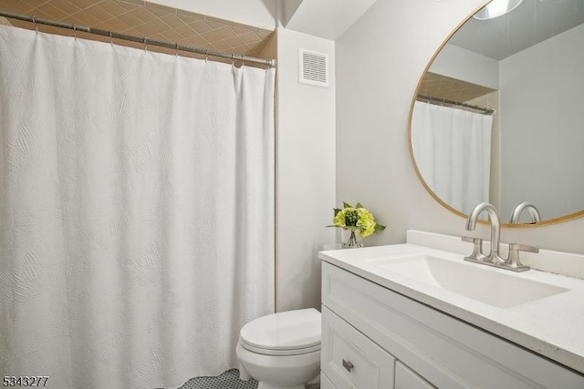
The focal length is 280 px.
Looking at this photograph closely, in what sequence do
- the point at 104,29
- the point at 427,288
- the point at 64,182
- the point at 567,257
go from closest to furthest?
the point at 427,288
the point at 567,257
the point at 64,182
the point at 104,29

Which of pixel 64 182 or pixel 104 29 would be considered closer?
pixel 64 182

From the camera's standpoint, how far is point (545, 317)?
500 mm

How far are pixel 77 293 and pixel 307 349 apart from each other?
1188 millimetres

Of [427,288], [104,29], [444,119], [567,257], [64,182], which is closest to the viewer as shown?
[427,288]

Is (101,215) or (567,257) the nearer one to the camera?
(567,257)

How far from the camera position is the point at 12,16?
132 cm

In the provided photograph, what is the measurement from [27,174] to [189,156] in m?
0.73

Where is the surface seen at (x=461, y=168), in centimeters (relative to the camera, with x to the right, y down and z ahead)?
(67, -10, 109)

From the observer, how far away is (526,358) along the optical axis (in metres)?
0.44

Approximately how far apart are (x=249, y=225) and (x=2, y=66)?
55.3 inches

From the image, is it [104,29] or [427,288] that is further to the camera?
[104,29]

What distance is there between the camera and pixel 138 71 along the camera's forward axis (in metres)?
1.50

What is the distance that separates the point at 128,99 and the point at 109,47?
0.90ft

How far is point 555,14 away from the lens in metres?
0.84

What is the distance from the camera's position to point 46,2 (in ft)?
4.78

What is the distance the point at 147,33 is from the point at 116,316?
1694 millimetres

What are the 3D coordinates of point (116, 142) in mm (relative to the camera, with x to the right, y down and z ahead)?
(-931, -276, 1466)

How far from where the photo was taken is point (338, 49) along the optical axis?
1870 mm

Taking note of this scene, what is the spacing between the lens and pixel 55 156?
1364 millimetres

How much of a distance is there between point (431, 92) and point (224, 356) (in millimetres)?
1787

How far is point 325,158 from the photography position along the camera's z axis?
1.88 m

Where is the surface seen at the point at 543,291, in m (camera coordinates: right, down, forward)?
(0.66, 0.25, 0.72)
